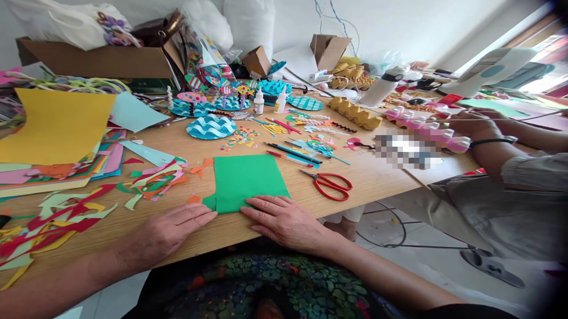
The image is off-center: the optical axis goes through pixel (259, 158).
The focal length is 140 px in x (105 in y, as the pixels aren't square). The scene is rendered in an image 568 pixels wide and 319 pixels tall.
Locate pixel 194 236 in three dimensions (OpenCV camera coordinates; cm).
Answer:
(-10.0, 16.0, 21.4)

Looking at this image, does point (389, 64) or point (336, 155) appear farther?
point (389, 64)

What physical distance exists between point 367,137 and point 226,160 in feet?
1.473

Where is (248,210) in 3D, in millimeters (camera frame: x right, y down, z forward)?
(-17, 112, 227)

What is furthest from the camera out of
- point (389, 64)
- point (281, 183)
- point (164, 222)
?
point (389, 64)

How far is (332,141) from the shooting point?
41.8 centimetres

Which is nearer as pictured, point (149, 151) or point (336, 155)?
point (149, 151)

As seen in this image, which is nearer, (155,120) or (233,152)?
(233,152)

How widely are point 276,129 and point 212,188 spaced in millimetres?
295

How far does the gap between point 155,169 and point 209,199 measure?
0.489 ft

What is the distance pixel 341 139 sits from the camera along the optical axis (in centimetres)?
42.7

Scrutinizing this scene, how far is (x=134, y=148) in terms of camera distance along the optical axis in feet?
1.088

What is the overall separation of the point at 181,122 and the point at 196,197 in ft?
1.016

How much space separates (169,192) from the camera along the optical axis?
263 millimetres

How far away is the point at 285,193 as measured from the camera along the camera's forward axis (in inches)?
11.00

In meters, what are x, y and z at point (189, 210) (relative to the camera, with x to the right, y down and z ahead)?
(-0.100, 0.099, 0.200)

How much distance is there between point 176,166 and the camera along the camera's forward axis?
29.8 centimetres

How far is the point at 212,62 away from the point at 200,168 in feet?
1.730

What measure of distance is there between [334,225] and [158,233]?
98.2 cm

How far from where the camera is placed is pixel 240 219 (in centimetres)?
23.7

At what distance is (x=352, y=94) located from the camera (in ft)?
2.263

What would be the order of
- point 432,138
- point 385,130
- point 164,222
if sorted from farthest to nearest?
point 432,138
point 385,130
point 164,222

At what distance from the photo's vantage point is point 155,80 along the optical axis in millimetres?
479
